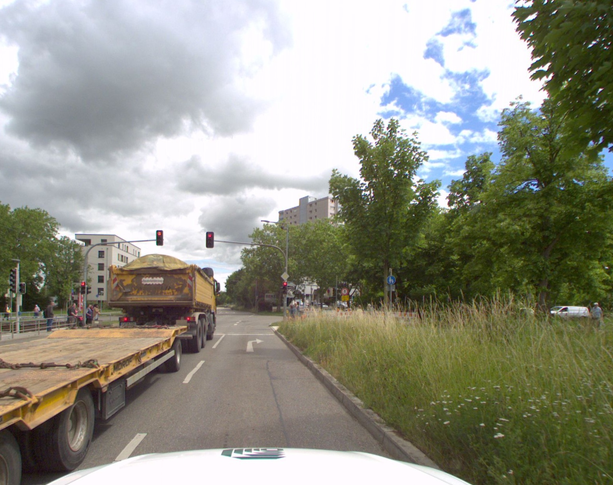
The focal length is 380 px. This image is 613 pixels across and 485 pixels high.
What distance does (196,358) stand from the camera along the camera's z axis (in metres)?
10.1

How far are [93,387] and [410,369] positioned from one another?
3.87 meters

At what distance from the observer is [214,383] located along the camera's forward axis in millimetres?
7088

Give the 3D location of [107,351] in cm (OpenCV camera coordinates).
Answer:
(-268, 142, 461)

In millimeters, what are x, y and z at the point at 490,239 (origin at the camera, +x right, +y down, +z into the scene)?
(8690, 2, 20317)

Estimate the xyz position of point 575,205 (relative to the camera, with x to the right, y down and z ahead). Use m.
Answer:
(11.58, -1.41, 19.24)

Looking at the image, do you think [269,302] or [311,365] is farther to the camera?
[269,302]

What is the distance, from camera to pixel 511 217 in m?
19.2

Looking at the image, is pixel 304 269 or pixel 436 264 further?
pixel 304 269

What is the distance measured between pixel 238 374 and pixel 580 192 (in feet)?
57.9

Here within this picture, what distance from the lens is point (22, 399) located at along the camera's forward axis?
2.21m

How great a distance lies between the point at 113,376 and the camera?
12.6ft

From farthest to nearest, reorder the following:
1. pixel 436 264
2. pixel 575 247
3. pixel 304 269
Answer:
pixel 304 269, pixel 436 264, pixel 575 247

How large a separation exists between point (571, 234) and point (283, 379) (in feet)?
57.2

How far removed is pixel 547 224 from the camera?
19.9 m

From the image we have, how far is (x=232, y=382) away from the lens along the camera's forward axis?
702 centimetres

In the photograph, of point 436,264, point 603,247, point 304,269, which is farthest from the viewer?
point 304,269

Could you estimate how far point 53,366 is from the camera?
341cm

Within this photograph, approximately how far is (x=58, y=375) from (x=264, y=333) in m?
17.9

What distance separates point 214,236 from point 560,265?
19563 millimetres

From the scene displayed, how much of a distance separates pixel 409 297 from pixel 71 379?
33.0 m

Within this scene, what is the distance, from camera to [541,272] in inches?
757
